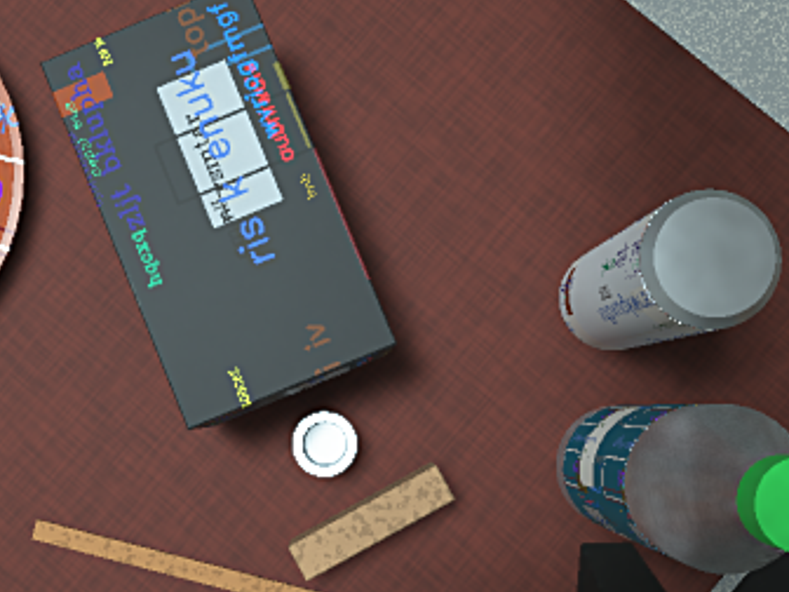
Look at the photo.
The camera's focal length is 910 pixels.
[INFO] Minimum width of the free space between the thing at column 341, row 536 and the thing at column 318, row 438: 1.9 centimetres
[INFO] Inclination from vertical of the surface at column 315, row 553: 90°
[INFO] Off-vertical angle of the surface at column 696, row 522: 26°
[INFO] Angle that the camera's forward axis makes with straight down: 8°
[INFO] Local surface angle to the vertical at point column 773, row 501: 90°
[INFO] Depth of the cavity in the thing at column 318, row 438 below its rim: 1.8 centimetres
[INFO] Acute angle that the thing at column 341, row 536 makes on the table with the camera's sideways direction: 29°
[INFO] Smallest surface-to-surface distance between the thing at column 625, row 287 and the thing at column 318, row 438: 12.2 centimetres
